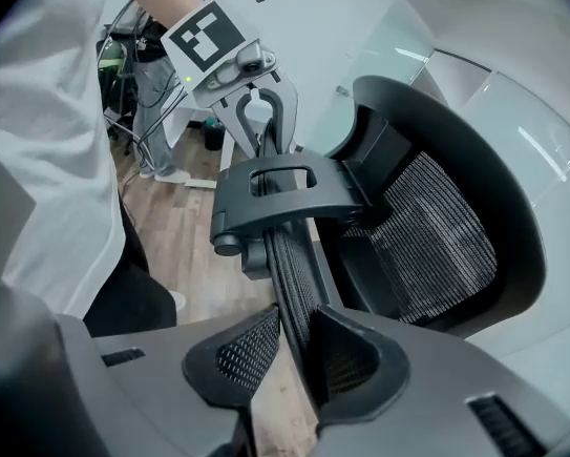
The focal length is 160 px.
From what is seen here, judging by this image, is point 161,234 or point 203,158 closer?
point 161,234

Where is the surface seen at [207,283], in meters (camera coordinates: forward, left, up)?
(0.821, 0.434, -0.303)

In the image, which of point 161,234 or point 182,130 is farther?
point 161,234

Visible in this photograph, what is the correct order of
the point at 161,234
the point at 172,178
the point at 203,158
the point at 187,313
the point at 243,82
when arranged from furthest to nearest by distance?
1. the point at 203,158
2. the point at 172,178
3. the point at 161,234
4. the point at 187,313
5. the point at 243,82

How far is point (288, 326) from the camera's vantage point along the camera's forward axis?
3.81 inches

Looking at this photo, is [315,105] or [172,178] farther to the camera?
[315,105]

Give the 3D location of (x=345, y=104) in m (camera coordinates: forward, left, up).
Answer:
(1.529, -0.711, 1.502)

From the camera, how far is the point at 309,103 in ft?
5.03

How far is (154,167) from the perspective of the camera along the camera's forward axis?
0.95 meters

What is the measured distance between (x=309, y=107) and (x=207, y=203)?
61.56 inches

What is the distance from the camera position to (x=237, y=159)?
4.957ft

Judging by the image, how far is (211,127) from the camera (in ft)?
4.11

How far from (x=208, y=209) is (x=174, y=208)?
0.24 m

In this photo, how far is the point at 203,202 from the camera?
1.09 m

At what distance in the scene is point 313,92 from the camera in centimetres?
142.6

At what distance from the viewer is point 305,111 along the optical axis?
1.62m

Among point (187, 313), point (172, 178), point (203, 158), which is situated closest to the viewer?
point (187, 313)

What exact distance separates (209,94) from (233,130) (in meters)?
0.06

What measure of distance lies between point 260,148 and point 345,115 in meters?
2.12

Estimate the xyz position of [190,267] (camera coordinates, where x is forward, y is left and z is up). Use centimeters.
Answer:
(83.2, 54.1, -22.1)

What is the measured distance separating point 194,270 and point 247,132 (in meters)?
0.87

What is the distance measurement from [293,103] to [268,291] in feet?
3.04

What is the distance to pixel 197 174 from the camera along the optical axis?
1223 mm
